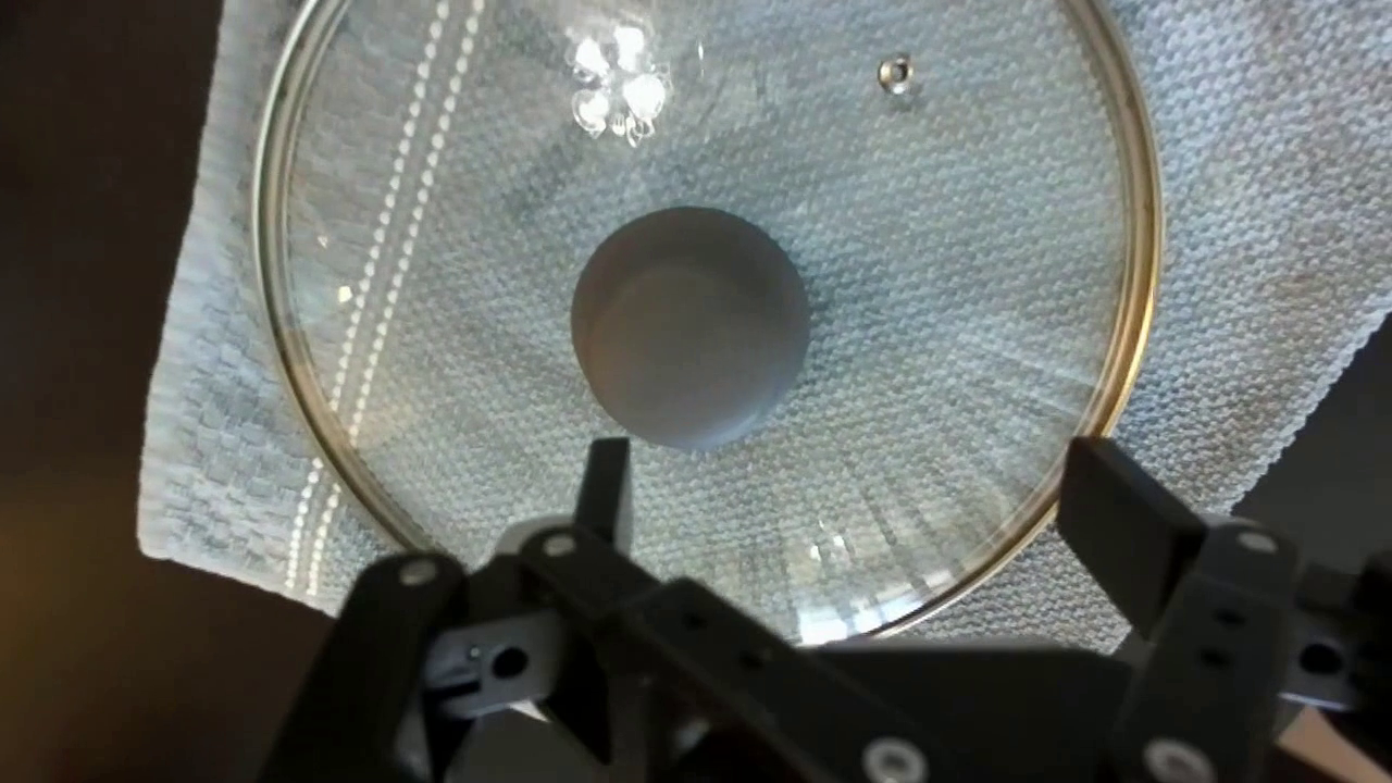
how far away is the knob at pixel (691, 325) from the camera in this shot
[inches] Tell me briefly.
The knob at pixel (691, 325) lies at roughly 8 in from the camera.
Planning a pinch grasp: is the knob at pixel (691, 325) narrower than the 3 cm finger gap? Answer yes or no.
No.
